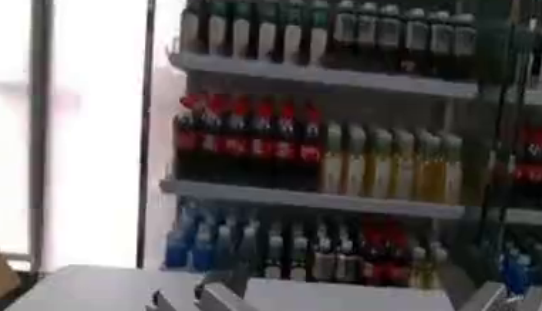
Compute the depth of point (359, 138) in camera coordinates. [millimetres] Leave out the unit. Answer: 1356
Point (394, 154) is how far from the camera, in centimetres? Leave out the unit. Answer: 136.9
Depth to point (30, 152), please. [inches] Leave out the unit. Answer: 78.9
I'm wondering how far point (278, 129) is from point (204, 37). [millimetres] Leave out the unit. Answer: 336
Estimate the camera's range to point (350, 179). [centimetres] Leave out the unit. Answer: 136.0
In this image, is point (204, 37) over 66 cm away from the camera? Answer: yes
